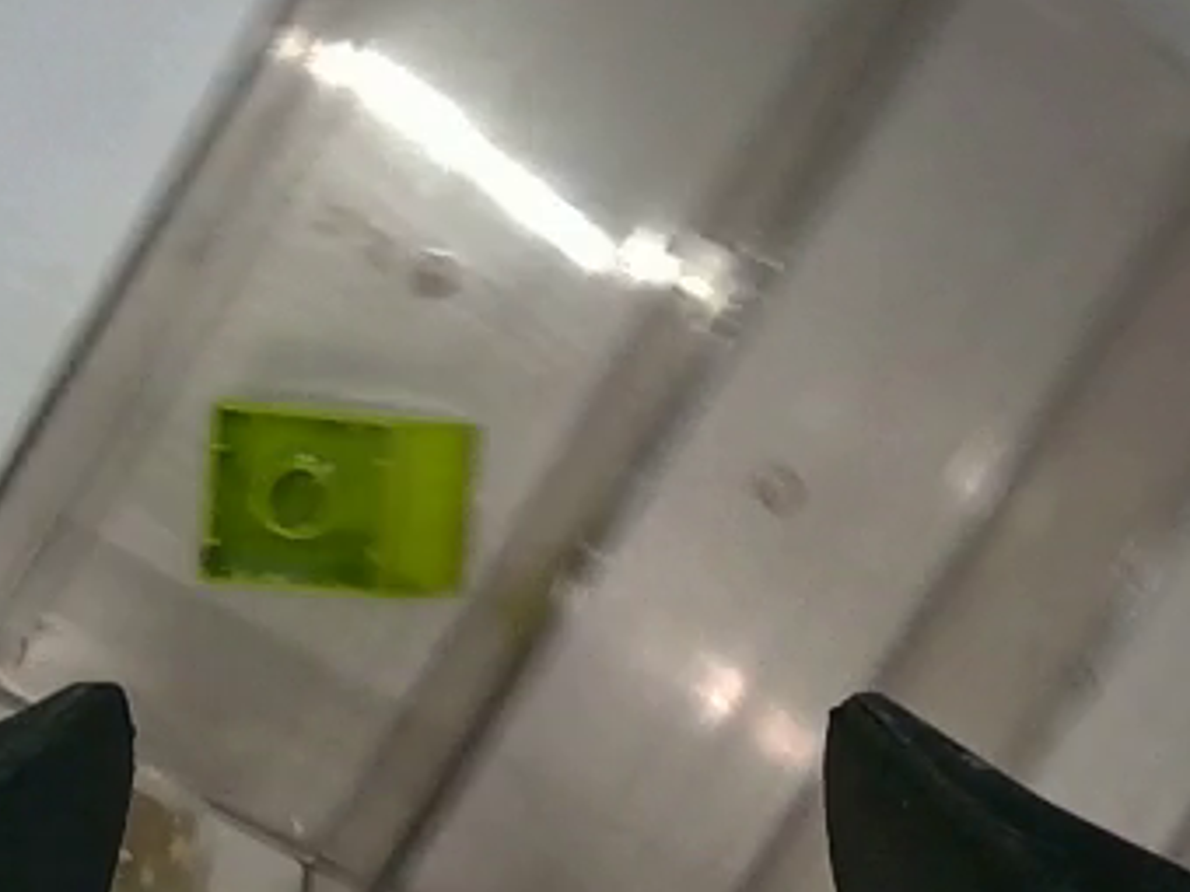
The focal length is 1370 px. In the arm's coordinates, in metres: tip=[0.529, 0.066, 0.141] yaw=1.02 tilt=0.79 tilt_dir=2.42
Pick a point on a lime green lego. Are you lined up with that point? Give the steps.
Lime green lego: pixel (327, 498)
Going straight down, the gripper lands at: (398, 603)
Offset right in the image: about -0.012 m
Offset up in the image: about 0.018 m
Image right, in the arm's axes = (cos(yaw), sin(yaw)) = (cos(1.02), sin(1.02)) = (0.523, 0.852)
Image up, in the arm's axes = (-sin(yaw), cos(yaw)) = (-0.852, 0.523)
Move = offset right * image right + offset up * image up = -0.012 * (0.523, 0.852) + 0.018 * (-0.852, 0.523) = (-0.022, -0.001) m
New position = tip + move = (0.529, 0.066) + (-0.022, -0.001) = (0.507, 0.065) m
Length of the move = sqrt((-0.022)^2 + (-0.001)^2) = 0.022 m
Lined up (within 0.02 m)? 0.022 >= 0.02, so no
